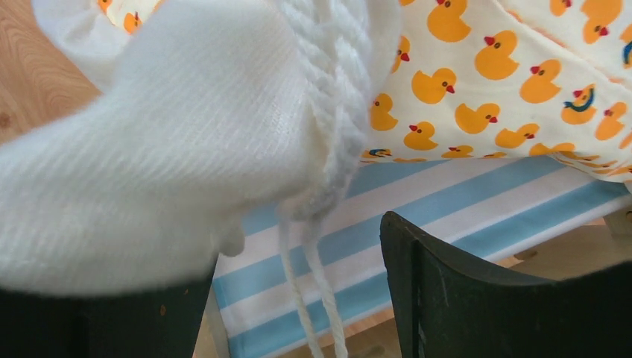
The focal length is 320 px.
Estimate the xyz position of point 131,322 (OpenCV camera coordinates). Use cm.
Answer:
(-4.4, 3.5, 7.6)

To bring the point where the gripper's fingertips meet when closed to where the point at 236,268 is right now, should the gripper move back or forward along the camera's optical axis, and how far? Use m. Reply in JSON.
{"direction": "forward", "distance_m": 0.070}

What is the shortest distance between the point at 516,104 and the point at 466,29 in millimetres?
40

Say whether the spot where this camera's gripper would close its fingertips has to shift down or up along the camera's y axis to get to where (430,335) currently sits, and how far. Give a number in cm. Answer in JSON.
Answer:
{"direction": "down", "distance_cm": 2.3}

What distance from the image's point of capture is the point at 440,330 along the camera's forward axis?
0.250ft

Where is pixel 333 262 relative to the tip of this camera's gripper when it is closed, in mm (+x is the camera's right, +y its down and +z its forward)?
(21, 43, 79)

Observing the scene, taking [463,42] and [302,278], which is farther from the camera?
[302,278]

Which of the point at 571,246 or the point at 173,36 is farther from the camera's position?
the point at 571,246

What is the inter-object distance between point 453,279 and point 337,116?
0.046m

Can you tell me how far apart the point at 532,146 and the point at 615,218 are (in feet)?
0.697

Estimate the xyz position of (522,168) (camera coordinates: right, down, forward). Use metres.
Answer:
(0.175, -0.007, 0.263)

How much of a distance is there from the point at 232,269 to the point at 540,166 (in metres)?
0.261

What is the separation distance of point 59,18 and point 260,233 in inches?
6.54

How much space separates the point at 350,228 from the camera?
23.7cm

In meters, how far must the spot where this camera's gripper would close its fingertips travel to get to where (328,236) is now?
0.090

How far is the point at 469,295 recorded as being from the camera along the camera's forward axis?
2.44 inches

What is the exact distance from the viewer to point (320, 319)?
0.213 metres

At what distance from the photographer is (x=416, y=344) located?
0.095 meters

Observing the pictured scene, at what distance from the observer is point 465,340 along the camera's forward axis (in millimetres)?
65

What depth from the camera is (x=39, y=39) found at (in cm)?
32.0

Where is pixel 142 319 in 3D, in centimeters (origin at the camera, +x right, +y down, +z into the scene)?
(-4.4, 3.6, 8.1)

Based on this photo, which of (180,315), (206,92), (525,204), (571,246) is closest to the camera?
(206,92)

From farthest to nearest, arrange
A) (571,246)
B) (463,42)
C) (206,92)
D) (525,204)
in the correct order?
(571,246) > (525,204) > (463,42) > (206,92)

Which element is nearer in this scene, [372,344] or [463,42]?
[463,42]

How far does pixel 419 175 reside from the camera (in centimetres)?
25.4

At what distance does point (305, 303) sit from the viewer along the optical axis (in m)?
0.218

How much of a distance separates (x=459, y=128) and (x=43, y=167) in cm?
14.2
